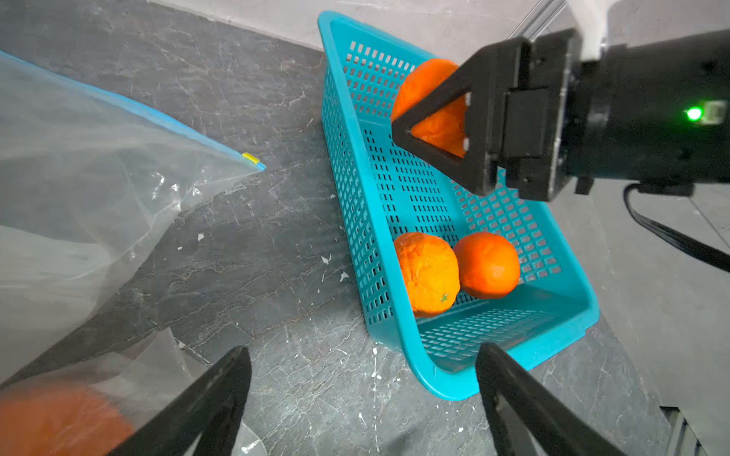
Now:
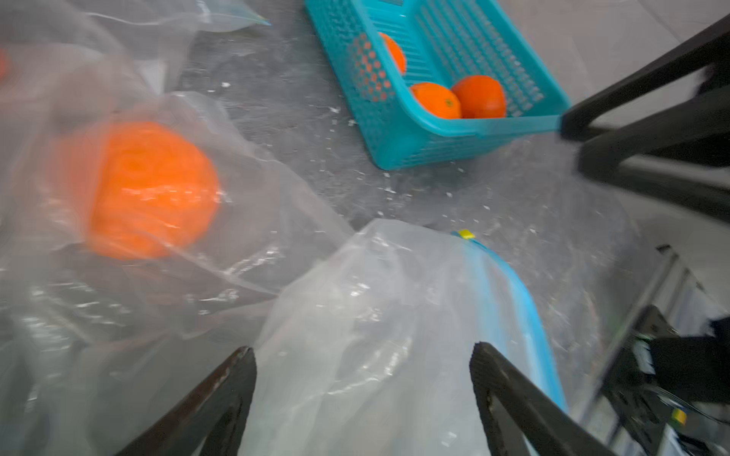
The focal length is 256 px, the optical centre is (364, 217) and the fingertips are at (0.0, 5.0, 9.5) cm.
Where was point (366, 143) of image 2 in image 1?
[361, 305]
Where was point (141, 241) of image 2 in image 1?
out of view
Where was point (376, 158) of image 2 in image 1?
[368, 325]
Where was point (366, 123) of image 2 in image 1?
[362, 282]
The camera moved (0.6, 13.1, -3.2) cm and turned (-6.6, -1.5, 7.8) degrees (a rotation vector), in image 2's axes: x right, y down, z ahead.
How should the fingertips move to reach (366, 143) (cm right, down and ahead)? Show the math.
In image 1: (361, 305)
Lens distortion: small
Without the rotation = (361, 305) rotated by (6.6, 1.5, -7.8) degrees = (377, 272)
Shift in y = 272 − 143 = 129 px
Pixels from centre = 272 − 217 = 55 px
Depth = (focal length × move down − pixels from centre × move ahead) / shift = (256 × 13.1 − 55 × (-3.2)) / 129 = (3353.6 − (-176)) / 129 = 3529.6 / 129 = 27.4 cm
Right of the camera ≈ 0.3 cm
Down from the camera ≈ -7.5 cm
Offset = (right, down, depth) − fingertips = (0.3, -7.5, 27.4) − (0.0, 5.0, 9.5) = (0.3, -12.5, 17.9) cm
If I closed now, would that point be between the fingertips? no
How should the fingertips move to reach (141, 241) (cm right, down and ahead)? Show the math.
In image 1: out of view, so can't triangulate
Depth ≈ 14.4 cm
Right of the camera = (x − centre x) × depth / focal length = (141 − 364) × 14.4 / 256 = -12.5 cm
Down from the camera = (y − centre y) × depth / focal length = (241 − 217) × 14.4 / 256 = 1.4 cm
Offset = (right, down, depth) − fingertips = (-12.5, 1.4, 14.4) − (0.0, 5.0, 9.5) = (-12.5, -3.6, 4.9) cm
If I closed now, would that point be between the fingertips? no
